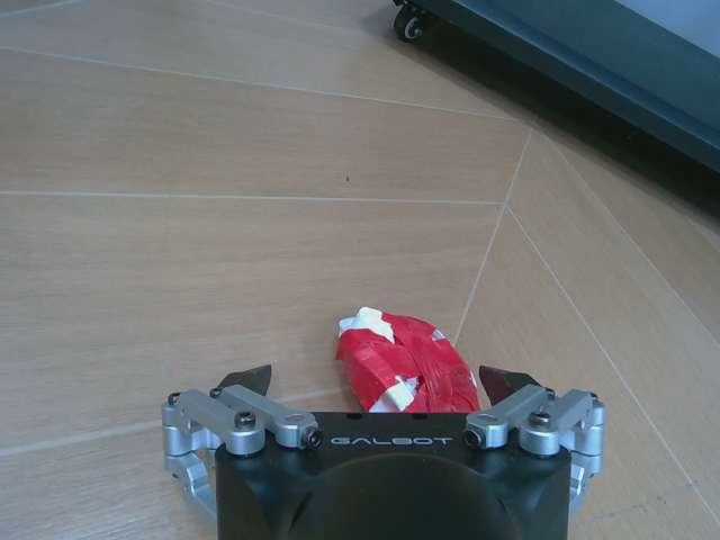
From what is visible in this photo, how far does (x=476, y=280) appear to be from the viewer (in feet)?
0.996

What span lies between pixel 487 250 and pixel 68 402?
0.296 m

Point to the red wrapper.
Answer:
(405, 365)

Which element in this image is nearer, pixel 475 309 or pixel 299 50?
pixel 475 309

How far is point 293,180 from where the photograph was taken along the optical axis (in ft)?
1.035

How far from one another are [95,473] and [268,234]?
161 millimetres

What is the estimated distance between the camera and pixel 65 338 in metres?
0.193

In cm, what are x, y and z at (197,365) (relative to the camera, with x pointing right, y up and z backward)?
(-8.4, -5.9, -20.3)

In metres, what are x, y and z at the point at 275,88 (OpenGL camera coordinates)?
(-0.083, 0.166, -0.393)

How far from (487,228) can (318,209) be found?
15.4cm

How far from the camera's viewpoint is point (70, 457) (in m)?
0.165

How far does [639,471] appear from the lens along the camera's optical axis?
0.756ft

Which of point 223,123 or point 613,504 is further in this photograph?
point 223,123

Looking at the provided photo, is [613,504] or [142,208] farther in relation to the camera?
[142,208]

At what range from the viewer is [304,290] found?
0.252m

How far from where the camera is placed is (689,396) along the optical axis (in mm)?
280

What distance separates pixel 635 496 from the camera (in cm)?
21.9

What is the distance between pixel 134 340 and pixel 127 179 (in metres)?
0.123
